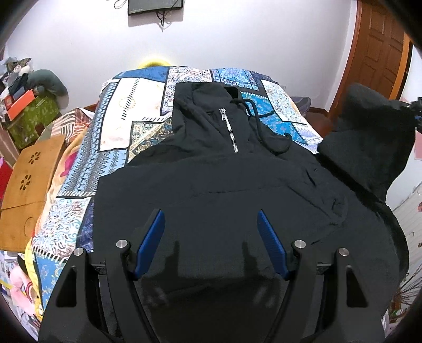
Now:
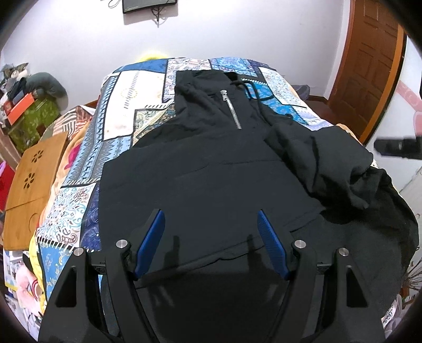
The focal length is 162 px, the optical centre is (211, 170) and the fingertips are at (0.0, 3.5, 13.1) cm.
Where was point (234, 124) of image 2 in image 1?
[231, 147]
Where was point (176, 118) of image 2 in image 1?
[172, 137]
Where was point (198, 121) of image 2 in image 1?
[194, 142]
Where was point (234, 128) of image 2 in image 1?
[231, 151]
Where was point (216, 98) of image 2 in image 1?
[215, 117]
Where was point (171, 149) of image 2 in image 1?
[166, 171]
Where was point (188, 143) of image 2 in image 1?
[183, 166]
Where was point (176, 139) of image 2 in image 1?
[171, 161]
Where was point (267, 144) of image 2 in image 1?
[263, 170]
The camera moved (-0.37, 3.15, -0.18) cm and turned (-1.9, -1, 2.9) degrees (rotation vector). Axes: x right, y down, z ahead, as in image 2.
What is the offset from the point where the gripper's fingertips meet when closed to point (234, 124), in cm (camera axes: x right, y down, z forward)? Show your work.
Match in image 1: (231, 147)
Lens distortion: too large to triangulate
Depth ≈ 28.8 cm
Right of the camera ≈ 4.2 cm
Down from the camera ≈ -8.4 cm
Offset = (right, down, depth) − fingertips = (4.2, -8.4, 28.8) − (0.0, 3.5, 13.1) = (4.2, -11.9, 15.7) cm
Between the fingers? no
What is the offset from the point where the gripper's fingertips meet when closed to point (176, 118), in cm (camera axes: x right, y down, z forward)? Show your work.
Match in image 1: (172, 137)
Lens distortion: too large to triangulate
Depth ≈ 28.7 cm
Right of the camera ≈ -6.5 cm
Down from the camera ≈ -9.7 cm
Offset = (right, down, depth) − fingertips = (-6.5, -9.7, 28.7) − (0.0, 3.5, 13.1) = (-6.5, -13.2, 15.6) cm
Between the fingers? no
